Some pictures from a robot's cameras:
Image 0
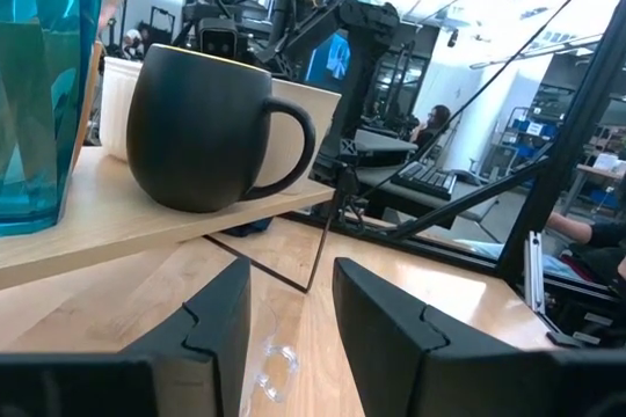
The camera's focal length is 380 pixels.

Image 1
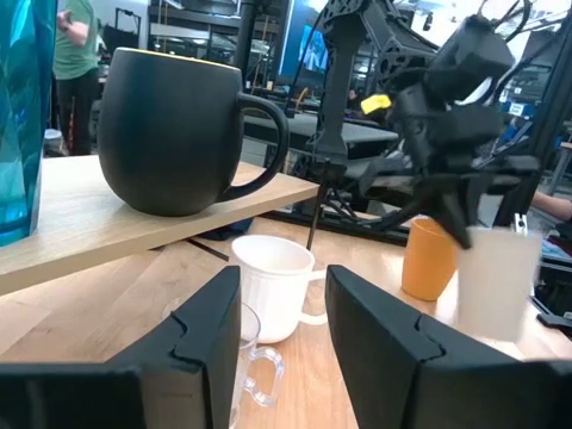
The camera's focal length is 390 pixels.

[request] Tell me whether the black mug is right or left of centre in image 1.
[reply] left
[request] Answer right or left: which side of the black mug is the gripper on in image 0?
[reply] right
